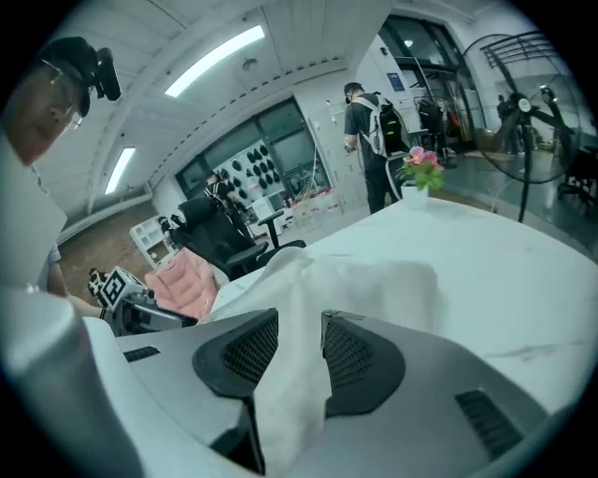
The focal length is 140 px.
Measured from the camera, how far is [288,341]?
0.577 ft

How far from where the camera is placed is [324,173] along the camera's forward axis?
2.837m

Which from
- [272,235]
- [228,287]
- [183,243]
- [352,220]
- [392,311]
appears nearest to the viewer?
[392,311]

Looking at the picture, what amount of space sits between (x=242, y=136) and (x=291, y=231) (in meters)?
2.423

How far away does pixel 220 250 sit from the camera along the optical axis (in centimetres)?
87.7

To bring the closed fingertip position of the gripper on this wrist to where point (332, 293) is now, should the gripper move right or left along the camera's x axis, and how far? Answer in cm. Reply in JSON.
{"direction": "right", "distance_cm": 6.0}

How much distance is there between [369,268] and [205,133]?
380.5 centimetres

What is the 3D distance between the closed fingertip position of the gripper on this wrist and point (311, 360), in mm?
98

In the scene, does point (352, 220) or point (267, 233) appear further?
point (267, 233)

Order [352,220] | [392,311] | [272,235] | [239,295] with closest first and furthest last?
1. [392,311]
2. [239,295]
3. [272,235]
4. [352,220]

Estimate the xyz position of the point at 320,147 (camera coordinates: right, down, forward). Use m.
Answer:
(0.362, -1.633, 2.167)

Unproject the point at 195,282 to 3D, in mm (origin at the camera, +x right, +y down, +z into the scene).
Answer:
(-1028, 397, 1183)

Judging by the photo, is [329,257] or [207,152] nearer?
[329,257]

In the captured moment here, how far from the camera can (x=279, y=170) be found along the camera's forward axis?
9.552ft

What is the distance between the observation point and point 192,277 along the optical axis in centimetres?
119.8

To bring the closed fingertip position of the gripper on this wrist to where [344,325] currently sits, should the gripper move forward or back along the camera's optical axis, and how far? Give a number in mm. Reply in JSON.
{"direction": "back", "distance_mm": 26}

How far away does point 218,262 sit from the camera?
0.806m

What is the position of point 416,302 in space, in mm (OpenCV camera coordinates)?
(151, 78, 145)

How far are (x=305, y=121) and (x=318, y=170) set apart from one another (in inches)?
42.99

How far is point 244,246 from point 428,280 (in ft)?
3.761

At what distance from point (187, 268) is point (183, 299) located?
0.314 metres

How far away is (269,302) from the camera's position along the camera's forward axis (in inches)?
9.99

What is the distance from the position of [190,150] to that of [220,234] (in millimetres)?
3257

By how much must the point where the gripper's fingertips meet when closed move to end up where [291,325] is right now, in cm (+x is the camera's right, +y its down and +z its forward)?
(-0.5, 7.4, 9.1)

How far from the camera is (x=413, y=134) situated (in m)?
1.866

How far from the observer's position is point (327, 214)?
2.570m
